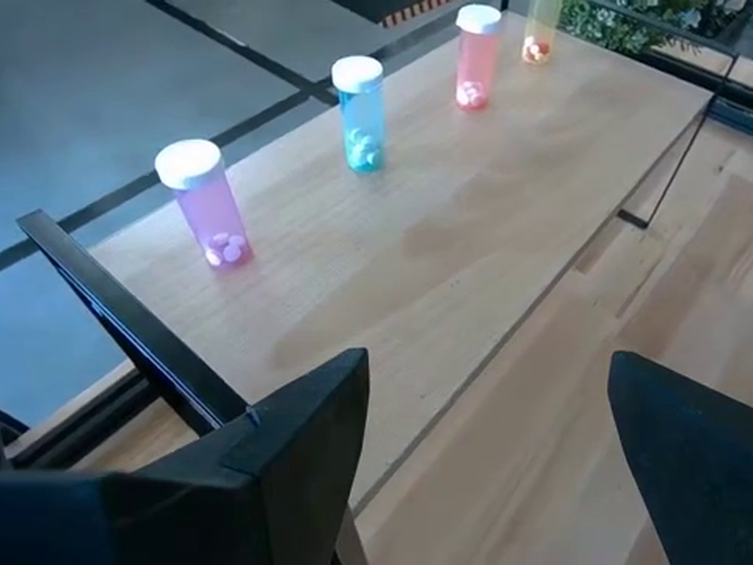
Q1. If this photo were mirrored left to right, would the pink bottle near (190, 159) end up on the right half? Format: JSON
A1. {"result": "yes"}

Q2. Would 'it's to the left of the white ribbed cap near (479, 25)' be a correct hint for locating the pink bottle near (190, 159) in this photo? Format: JSON
A2. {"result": "yes"}

Q3. Cropping in from just one edge, from which edge, bottom or top, would the white ribbed cap near (479, 25) survive longer than the pink bottle near (190, 159)? Format: JSON
A3. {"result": "bottom"}

Q4. First claim: the pink bottle near (190, 159) is nearer the camera than the white ribbed cap near (479, 25). Second claim: the white ribbed cap near (479, 25) is nearer the camera than the pink bottle near (190, 159). Which is true, the first claim or the second claim? Format: JSON
A4. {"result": "the first claim"}

Q5. In a depth map where nearer surfaces are rendered brighter, which of the white ribbed cap near (479, 25) or the pink bottle near (190, 159) would appear darker? Format: JSON
A5. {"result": "the white ribbed cap"}

